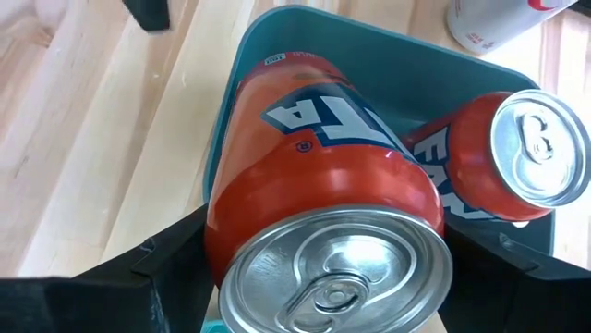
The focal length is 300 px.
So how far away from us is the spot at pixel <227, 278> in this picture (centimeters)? The depth is 6.5 cm.
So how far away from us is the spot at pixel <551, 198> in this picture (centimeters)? The depth is 13.2 cm.
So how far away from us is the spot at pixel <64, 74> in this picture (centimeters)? The depth is 22.4 cm.
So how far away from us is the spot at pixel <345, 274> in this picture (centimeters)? The depth is 6.9 cm.
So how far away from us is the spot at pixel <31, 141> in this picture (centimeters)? The depth is 21.3 cm.
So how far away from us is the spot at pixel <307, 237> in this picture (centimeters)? The depth is 6.4 cm.
